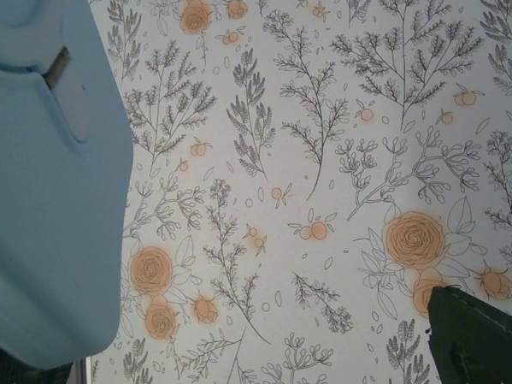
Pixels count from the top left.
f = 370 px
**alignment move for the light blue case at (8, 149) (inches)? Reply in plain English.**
1.3 in left and 2.1 in up in the gripper's own frame.

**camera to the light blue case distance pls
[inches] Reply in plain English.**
1.9 in, roughly.

